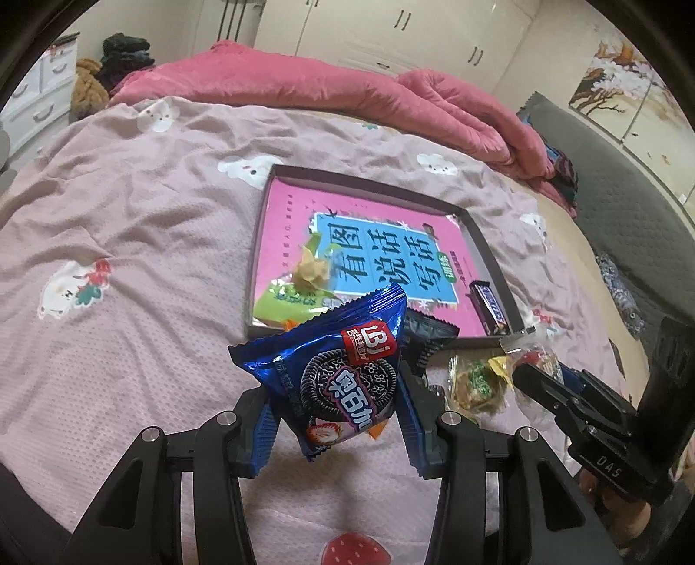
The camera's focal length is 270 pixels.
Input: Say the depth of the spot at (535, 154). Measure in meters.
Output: About 0.786 metres.
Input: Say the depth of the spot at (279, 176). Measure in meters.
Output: About 0.307 metres.
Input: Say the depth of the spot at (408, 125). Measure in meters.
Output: About 0.640 metres.
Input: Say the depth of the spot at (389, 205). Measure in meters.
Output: About 0.361 metres.
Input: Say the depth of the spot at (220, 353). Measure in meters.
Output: About 0.177 metres.
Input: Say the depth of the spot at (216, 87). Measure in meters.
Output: About 0.417 metres.
